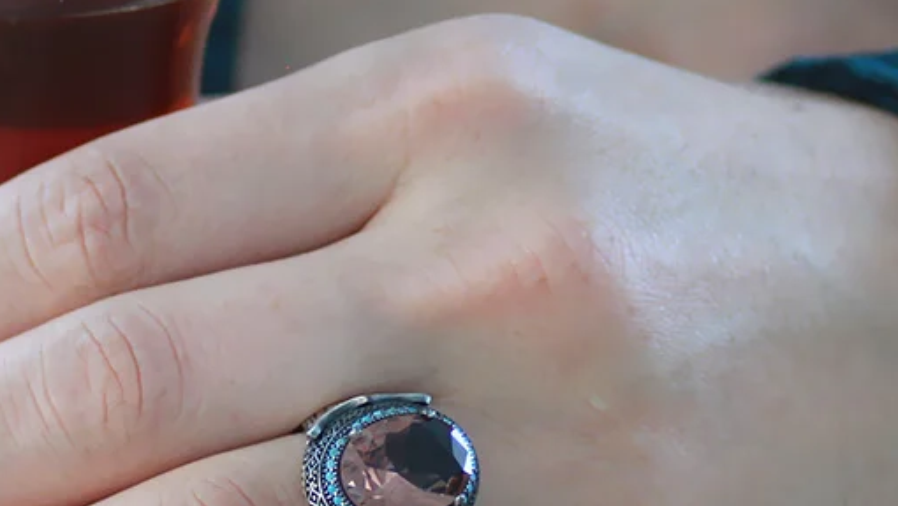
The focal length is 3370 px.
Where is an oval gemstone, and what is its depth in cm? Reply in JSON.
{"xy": [404, 466], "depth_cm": 39.4}
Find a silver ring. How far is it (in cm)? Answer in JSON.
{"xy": [391, 489], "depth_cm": 39.4}
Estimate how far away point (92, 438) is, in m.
0.398
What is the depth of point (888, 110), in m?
0.441
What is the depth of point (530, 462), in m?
0.403
